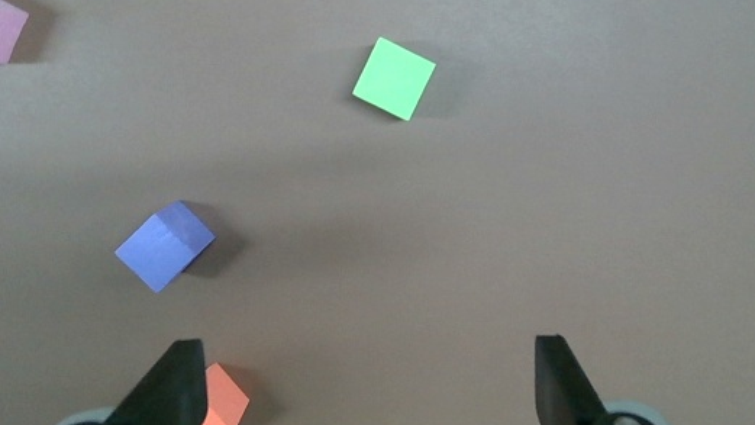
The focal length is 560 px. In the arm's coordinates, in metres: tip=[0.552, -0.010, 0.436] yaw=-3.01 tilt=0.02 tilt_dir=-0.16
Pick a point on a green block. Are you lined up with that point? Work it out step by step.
Green block: at (394, 79)
Going straight down, the gripper lands at: (404, 150)
Gap right in the image ≈ -0.007 m
Gap up in the image ≈ 0.077 m
Image right, in the arm's axes = (cos(yaw), sin(yaw)) = (cos(-3.01), sin(-3.01)) = (-0.991, -0.131)
Image up, in the arm's axes = (-sin(yaw), cos(yaw)) = (0.131, -0.991)
Move = gap right * image right + gap up * image up = -0.007 * (-0.991, -0.131) + 0.077 * (0.131, -0.991) = (0.017, -0.075) m
Goal = tip + move = (0.552, -0.010) + (0.017, -0.075) = (0.569, -0.085) m
Length of the move = sqrt(0.017^2 + (-0.075)^2) = 0.077 m
Lined up (within 0.02 m)? 0.077 >= 0.02, so no
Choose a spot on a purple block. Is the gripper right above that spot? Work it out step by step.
Purple block: at (171, 238)
Going straight down, the gripper lands at: (404, 150)
Gap right in the image ≈ -0.226 m
Gap up in the image ≈ -0.076 m
Image right, in the arm's axes = (cos(yaw), sin(yaw)) = (cos(-3.01), sin(-3.01)) = (-0.991, -0.131)
Image up, in the arm's axes = (-sin(yaw), cos(yaw)) = (0.131, -0.991)
Move = gap right * image right + gap up * image up = -0.226 * (-0.991, -0.131) + (-0.076) * (0.131, -0.991) = (0.214, 0.105) m
Goal = tip + move = (0.552, -0.010) + (0.214, 0.105) = (0.766, 0.095) m
Length of the move = sqrt(0.214^2 + 0.105^2) = 0.238 m
Lined up (within 0.02 m)? 0.238 >= 0.02, so no
